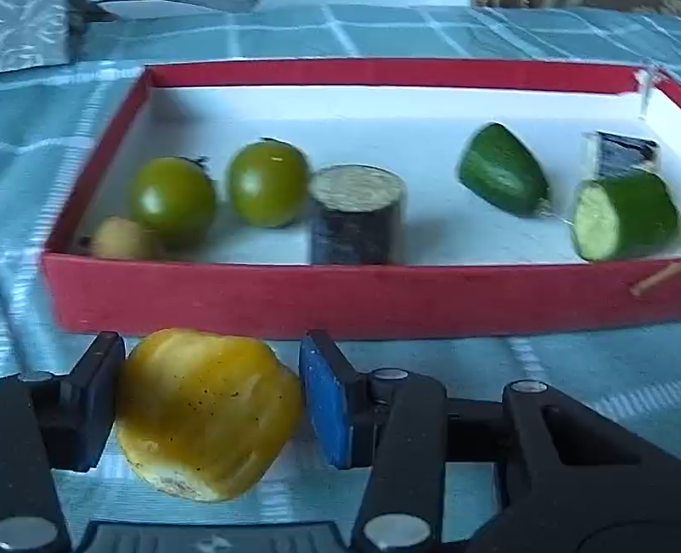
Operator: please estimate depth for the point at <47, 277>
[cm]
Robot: 18.4 cm
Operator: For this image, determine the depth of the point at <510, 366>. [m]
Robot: 0.206 m
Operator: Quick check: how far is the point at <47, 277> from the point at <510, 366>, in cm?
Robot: 15.2 cm
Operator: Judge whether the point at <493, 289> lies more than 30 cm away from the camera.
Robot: No
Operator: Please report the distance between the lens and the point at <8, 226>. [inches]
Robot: 9.9 in
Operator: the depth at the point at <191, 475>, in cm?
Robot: 12.8 cm
